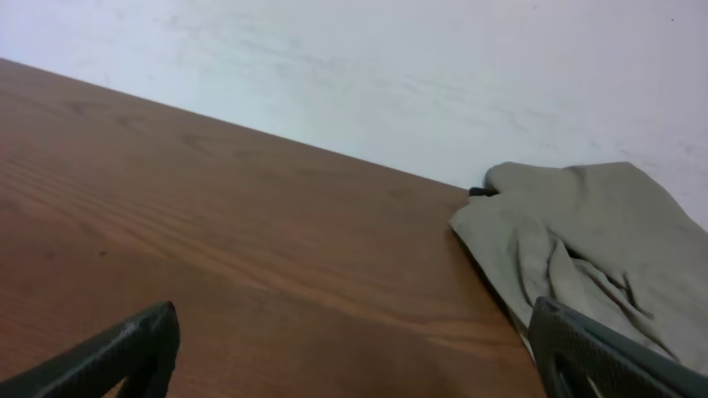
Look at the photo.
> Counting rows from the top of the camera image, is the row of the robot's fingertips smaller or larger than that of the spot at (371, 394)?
Smaller.
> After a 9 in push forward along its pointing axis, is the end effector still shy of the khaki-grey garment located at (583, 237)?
Yes.
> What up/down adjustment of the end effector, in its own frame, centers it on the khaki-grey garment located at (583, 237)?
Down: 0.155 m.
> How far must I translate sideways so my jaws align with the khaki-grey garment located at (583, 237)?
Right: 0.284 m.
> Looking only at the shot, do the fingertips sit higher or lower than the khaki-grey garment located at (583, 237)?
Lower.
